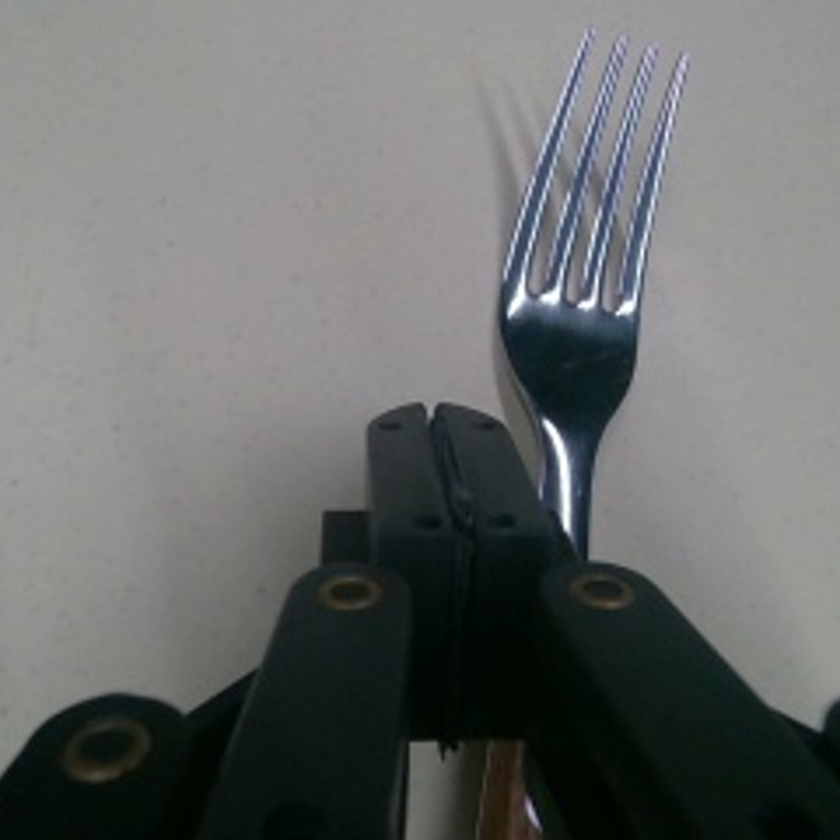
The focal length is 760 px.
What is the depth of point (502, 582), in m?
0.08
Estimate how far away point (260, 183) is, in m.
0.13
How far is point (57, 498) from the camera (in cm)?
10.8
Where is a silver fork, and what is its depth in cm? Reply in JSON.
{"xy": [572, 323], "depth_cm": 12.9}
